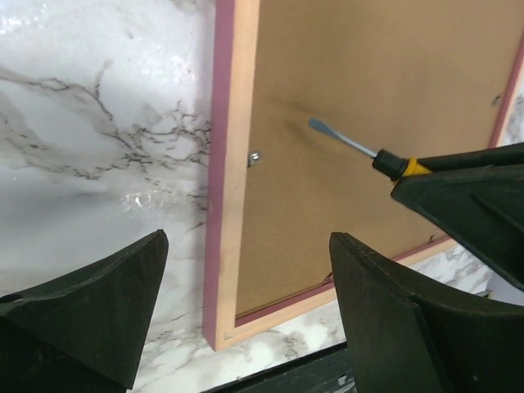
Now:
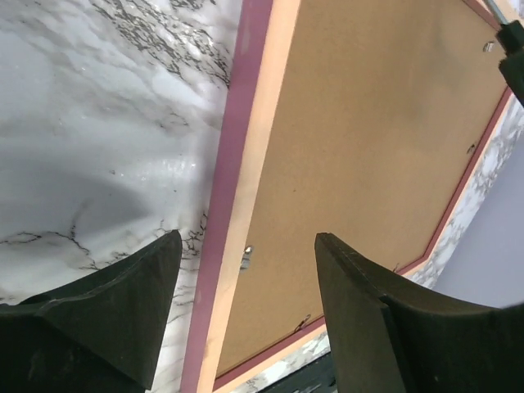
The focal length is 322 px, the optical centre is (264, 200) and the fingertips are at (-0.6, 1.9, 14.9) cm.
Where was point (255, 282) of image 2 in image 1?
[268, 201]
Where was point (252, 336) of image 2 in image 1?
[274, 273]
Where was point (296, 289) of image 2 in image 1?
[318, 225]
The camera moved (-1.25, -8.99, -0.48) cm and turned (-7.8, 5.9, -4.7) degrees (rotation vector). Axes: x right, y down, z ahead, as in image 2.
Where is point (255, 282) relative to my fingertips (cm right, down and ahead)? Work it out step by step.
In image 1: (268, 201)
Lens distortion: small
Corrected for the turn = (268, 201) rotated by (7.8, -5.9, 4.7) degrees = (236, 156)
Shift in y = 156 - 282 = -126 px
Pixels from centre = 156 - 200 = -44 px
Depth = (focal length · move down - pixels from centre · move ahead) / shift = (322 · (-8.99) - (-44) · (-0.48)) / (-126) = (-2894.78 - 21.12) / (-126) = -2915.9 / (-126) = 23.1 cm
Right of the camera = (x - centre x) · depth / focal length = (255 - 264) · 23.1 / 322 = -0.6 cm
Down from the camera = (y - centre y) · depth / focal length = (282 - 200) · 23.1 / 322 = 5.9 cm
Offset = (right, down, depth) - fingertips = (-0.6, 5.9, 23.1) - (-0.6, 1.9, 14.9) = (0.0, 4.0, 8.2) cm
Between the fingers? no
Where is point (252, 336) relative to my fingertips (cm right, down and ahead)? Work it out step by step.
In image 1: (274, 273)
Lens distortion: small
Corrected for the turn = (274, 273) rotated by (7.8, -5.9, 4.7) degrees = (237, 227)
Shift in y = 227 - 336 = -109 px
Pixels from centre = 227 - 200 = 27 px
Depth = (focal length · move down - pixels from centre · move ahead) / shift = (322 · (-8.99) - 27 · (-0.48)) / (-109) = (-2894.78 - (-12.96)) / (-109) = -2881.82 / (-109) = 26.4 cm
Right of the camera = (x - centre x) · depth / focal length = (252 - 264) · 26.4 / 322 = -1.0 cm
Down from the camera = (y - centre y) · depth / focal length = (336 - 200) · 26.4 / 322 = 11.2 cm
Offset = (right, down, depth) - fingertips = (-1.0, 11.2, 26.4) - (-0.6, 1.9, 14.9) = (-0.4, 9.3, 11.5) cm
Between the fingers? no
